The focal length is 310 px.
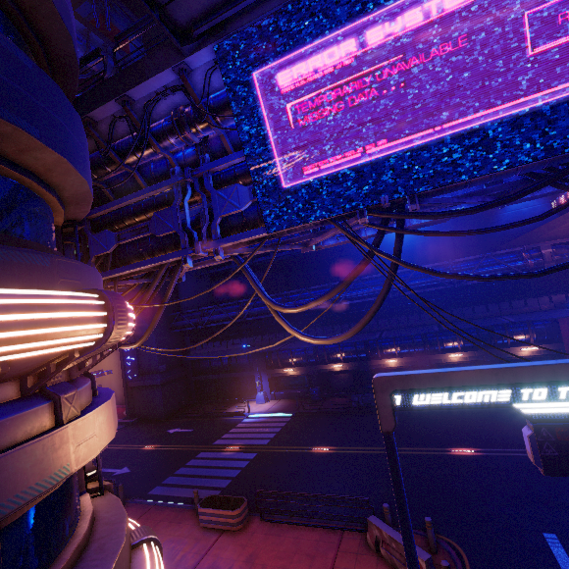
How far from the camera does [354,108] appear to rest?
21.2ft

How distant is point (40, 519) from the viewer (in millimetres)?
4453

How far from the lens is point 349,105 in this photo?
649 centimetres

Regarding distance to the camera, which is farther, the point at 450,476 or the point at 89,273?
the point at 450,476

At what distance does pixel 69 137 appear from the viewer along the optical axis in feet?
17.5

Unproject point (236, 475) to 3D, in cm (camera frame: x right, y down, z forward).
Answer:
(-277, 1112, 1845)

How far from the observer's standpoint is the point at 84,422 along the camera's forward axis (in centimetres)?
458

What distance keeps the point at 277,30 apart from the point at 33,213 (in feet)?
19.4

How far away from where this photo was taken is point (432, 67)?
588 cm

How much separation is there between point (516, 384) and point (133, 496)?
20583 mm

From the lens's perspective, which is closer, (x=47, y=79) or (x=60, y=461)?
(x=60, y=461)

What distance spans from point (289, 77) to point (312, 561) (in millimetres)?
14825

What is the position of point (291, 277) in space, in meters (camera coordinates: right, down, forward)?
(1.03, -1.06, 43.78)

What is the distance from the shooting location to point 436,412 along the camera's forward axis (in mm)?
22880

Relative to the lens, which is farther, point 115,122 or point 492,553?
point 492,553

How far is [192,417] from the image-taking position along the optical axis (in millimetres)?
31530

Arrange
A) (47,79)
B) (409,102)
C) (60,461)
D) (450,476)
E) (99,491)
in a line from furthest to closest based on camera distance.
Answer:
(450,476) > (99,491) > (409,102) > (47,79) > (60,461)

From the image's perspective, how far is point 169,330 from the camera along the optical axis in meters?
35.7

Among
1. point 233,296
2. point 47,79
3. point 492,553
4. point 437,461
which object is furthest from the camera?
point 233,296

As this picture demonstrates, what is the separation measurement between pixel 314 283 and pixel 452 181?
3626 cm

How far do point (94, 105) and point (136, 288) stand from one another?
2647 cm

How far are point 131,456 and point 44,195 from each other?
80.7 ft

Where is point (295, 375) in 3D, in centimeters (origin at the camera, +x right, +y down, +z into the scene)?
(115, 922, 3213)
